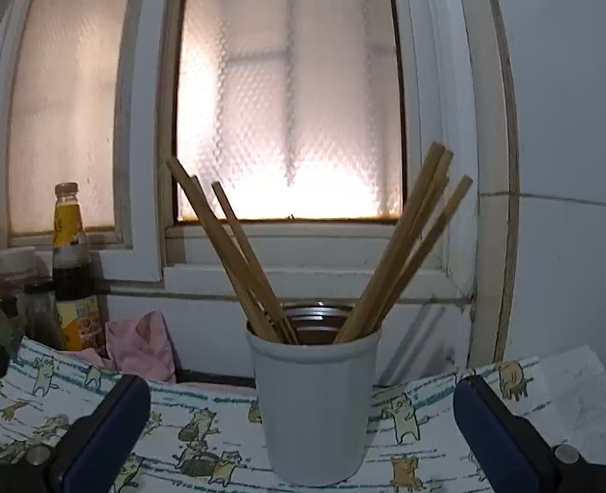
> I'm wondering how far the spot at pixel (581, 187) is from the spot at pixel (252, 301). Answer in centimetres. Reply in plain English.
The distance from the spot at pixel (252, 301) to the spot at pixel (581, 187) is 28.1 cm.
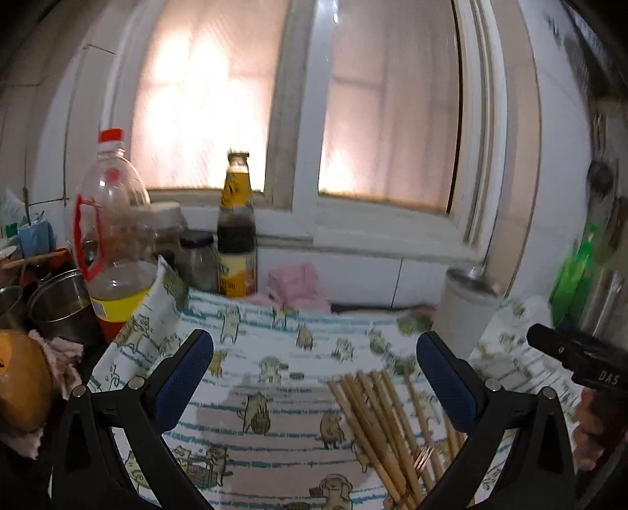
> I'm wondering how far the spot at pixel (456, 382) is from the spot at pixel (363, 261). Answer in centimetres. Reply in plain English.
The distance from the spot at pixel (363, 261) to the spot at pixel (456, 382) is 34.2 cm.
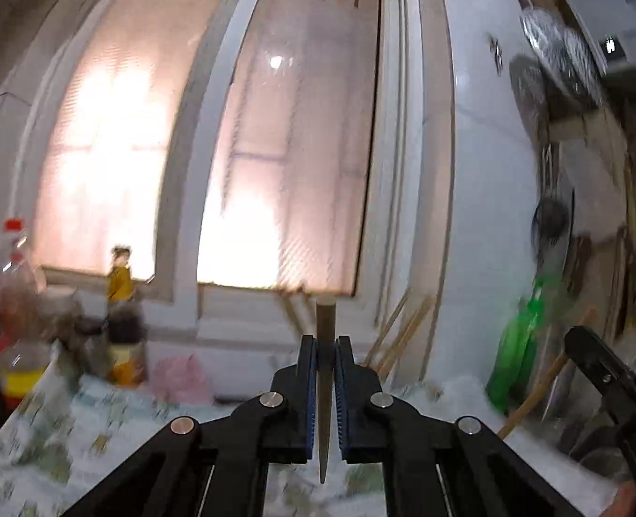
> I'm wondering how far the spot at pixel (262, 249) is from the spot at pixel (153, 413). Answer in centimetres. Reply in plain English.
The distance from the spot at pixel (153, 413) to the spot at pixel (262, 249) is 35.3 cm.
